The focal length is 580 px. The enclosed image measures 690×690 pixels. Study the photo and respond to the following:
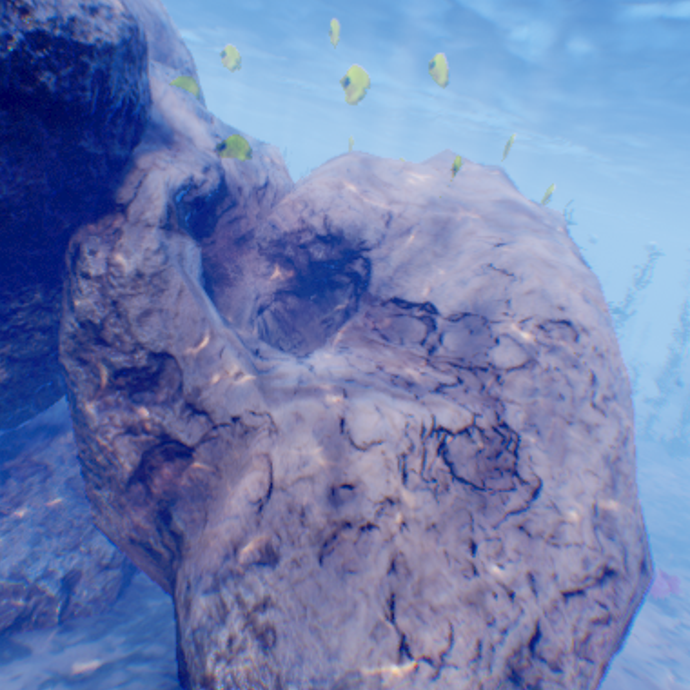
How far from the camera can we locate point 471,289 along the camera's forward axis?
664cm

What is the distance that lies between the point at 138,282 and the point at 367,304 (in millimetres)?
2795

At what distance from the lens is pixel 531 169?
48302mm

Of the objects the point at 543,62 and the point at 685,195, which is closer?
the point at 543,62

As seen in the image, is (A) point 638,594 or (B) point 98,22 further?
(A) point 638,594

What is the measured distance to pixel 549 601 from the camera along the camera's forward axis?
5398 millimetres

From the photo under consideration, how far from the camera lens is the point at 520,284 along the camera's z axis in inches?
255

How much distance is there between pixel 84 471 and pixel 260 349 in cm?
222

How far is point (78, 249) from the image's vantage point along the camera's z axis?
5.43 m

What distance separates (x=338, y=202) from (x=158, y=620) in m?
5.23

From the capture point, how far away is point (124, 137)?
520 centimetres

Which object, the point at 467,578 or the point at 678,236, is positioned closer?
the point at 467,578

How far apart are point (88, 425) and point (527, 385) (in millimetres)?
4405

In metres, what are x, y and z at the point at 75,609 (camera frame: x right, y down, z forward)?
(-3.07, 2.93, 6.64)

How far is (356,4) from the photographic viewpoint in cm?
1918

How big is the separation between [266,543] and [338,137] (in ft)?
189

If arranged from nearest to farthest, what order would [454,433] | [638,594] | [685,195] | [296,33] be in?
[454,433] → [638,594] → [296,33] → [685,195]

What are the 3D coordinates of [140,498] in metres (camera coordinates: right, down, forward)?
(-2.00, 1.45, 5.64)

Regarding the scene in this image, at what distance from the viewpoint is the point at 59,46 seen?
12.4 ft

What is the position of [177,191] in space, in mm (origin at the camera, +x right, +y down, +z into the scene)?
(-1740, -1587, 5662)

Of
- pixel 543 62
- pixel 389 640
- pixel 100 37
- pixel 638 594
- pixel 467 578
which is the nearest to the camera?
pixel 100 37

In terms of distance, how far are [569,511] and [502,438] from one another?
79 centimetres

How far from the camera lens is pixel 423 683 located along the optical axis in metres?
4.94
